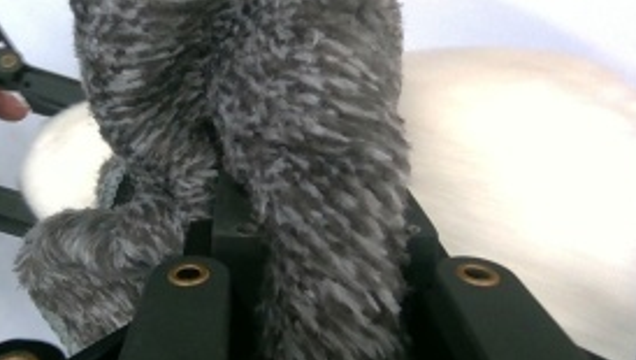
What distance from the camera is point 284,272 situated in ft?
0.255

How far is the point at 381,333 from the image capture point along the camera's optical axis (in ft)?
0.246

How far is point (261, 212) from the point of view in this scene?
0.270 feet

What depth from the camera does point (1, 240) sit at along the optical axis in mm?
287

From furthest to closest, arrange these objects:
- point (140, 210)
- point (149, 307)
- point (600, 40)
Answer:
point (600, 40), point (140, 210), point (149, 307)

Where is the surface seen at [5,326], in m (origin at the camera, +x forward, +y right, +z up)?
(0.271, -0.178, -0.084)

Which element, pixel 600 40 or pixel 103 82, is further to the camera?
pixel 600 40

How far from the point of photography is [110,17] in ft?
0.258

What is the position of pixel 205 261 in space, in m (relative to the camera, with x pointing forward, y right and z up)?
(0.074, -0.017, -0.012)

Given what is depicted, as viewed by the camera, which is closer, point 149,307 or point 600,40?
point 149,307

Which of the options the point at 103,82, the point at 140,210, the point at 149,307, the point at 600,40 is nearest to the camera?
the point at 149,307

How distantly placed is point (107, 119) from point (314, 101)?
41 mm

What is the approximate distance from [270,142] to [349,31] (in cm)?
2.1

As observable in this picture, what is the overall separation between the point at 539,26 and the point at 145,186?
9.63 inches

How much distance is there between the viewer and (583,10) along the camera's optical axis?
27.6 centimetres

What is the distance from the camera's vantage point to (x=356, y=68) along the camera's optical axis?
78 mm

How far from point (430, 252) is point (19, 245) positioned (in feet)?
0.928

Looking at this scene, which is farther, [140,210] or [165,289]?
[140,210]

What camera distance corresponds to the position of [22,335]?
0.268 m

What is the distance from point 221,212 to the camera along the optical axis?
0.274 feet

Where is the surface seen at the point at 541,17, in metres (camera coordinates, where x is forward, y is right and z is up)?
(0.279, 0.118, 0.086)

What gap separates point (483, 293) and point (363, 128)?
2.8cm

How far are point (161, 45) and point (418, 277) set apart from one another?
0.056m
